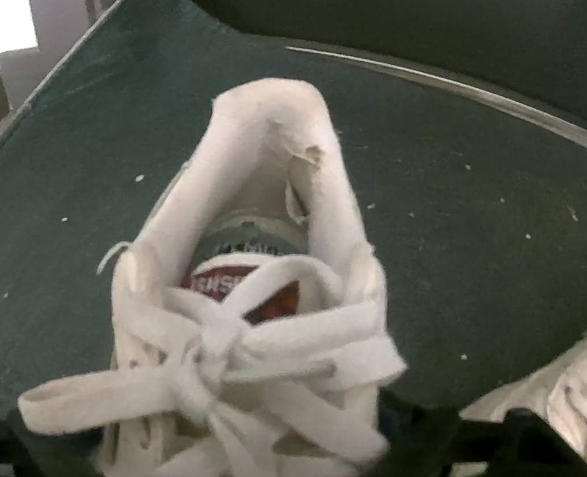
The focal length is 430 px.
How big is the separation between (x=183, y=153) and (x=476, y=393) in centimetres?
21.7

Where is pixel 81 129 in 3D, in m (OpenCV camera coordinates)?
(-0.150, -0.082, 0.274)

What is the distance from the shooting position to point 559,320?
0.213 metres

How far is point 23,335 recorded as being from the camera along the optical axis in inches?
6.47

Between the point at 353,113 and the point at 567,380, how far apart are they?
0.827 ft

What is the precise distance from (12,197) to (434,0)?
0.491 m

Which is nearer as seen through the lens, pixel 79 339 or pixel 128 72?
pixel 79 339

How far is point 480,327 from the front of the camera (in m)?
0.202

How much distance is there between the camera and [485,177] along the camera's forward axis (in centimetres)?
29.6

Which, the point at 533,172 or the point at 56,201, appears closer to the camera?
the point at 56,201

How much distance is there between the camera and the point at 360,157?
0.284 meters

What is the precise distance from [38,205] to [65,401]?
0.617 feet

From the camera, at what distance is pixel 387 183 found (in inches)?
10.62

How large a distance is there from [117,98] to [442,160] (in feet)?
0.825

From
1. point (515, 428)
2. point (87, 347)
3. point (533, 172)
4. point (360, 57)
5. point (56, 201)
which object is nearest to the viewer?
point (515, 428)

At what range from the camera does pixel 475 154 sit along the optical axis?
31.5 centimetres

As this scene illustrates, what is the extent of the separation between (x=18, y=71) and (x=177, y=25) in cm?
17.0

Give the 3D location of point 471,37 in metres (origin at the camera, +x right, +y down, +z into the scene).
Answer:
(0.229, -0.255, 0.462)

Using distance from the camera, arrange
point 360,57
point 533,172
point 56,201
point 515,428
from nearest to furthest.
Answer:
point 515,428
point 56,201
point 533,172
point 360,57

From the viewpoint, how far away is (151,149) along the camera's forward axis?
0.264 meters

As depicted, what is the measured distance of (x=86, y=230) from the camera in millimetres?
211

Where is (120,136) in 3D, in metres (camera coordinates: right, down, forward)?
(-0.116, -0.072, 0.271)

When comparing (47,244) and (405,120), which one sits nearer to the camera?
(47,244)
